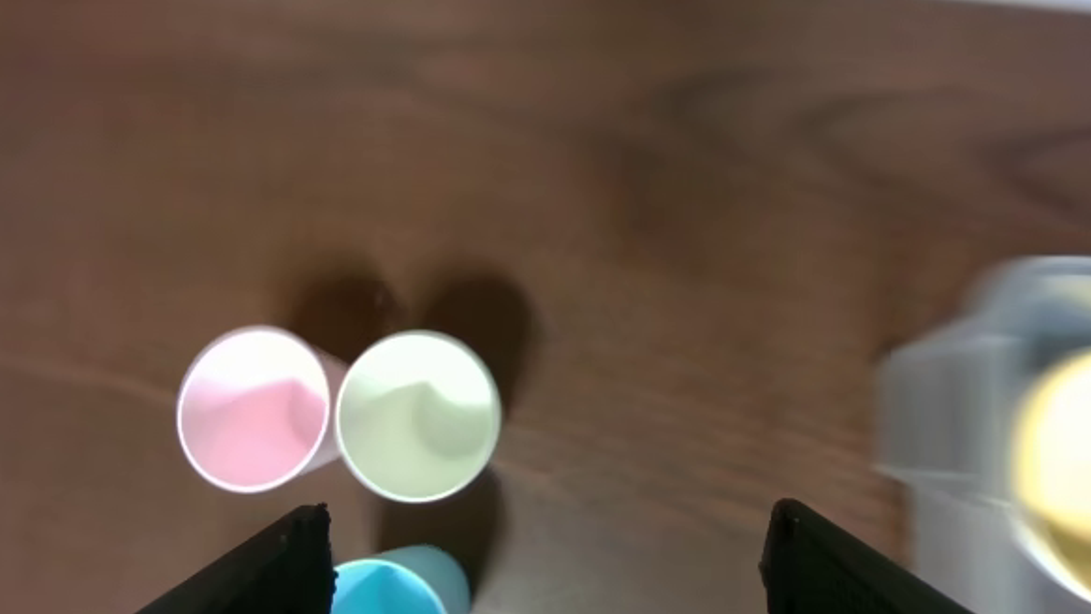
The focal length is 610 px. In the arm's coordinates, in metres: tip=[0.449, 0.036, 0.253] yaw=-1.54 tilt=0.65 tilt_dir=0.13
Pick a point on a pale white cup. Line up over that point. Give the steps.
Pale white cup: at (416, 403)
Going straight down, the gripper lands at: (568, 461)
Error right in the picture ≈ -0.080 m
Error up in the picture ≈ 0.030 m
Picture right, in the arm's axes = (cos(yaw), sin(yaw)) = (cos(-1.54), sin(-1.54)) = (0.031, -1.000)
Picture up, in the arm's axes = (-sin(yaw), cos(yaw)) = (1.000, 0.031)
Move = error right × picture right + error up × picture up = -0.080 × (0.031, -1.000) + 0.030 × (1.000, 0.031) = (0.028, 0.081) m
Goal = tip + move = (0.449, 0.036) + (0.028, 0.081) = (0.477, 0.117) m
Length of the move = √(0.028² + 0.081²) = 0.086 m
Already lined up (within 0.02 m)? 0.086 ≥ 0.02, so no
